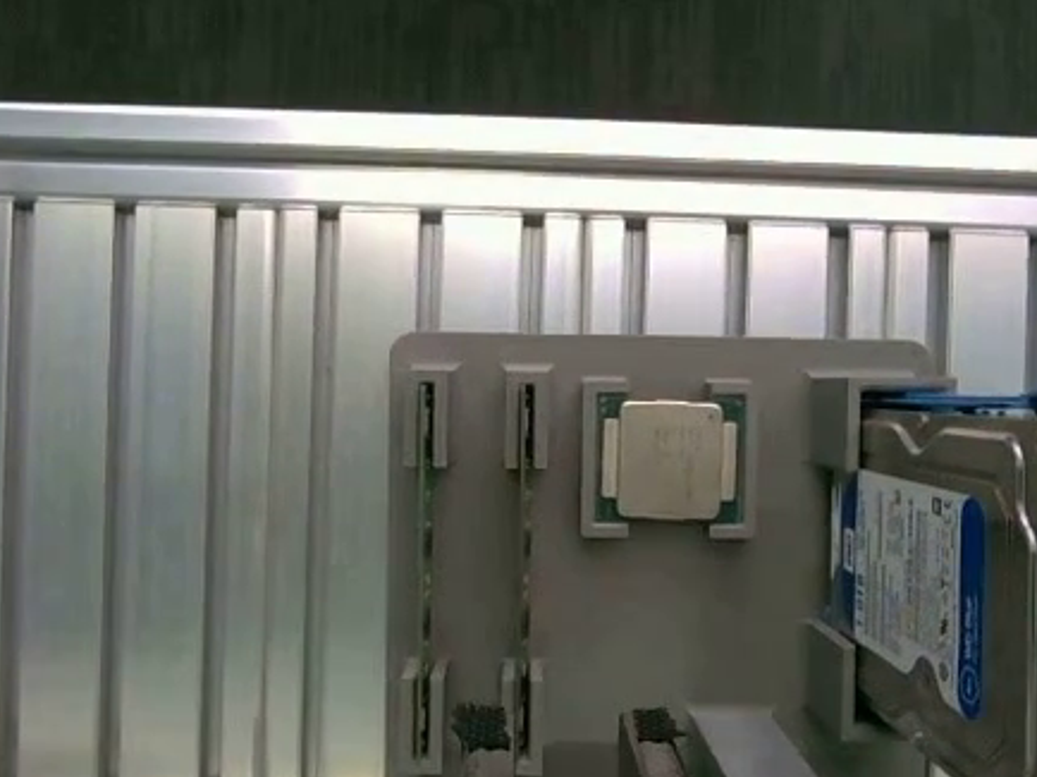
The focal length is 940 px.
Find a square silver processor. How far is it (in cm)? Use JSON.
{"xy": [663, 445], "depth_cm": 34.5}
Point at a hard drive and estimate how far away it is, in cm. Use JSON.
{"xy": [1014, 689], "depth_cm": 22.7}
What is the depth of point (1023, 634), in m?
0.22
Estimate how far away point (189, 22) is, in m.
1.19
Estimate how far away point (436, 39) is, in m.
1.20
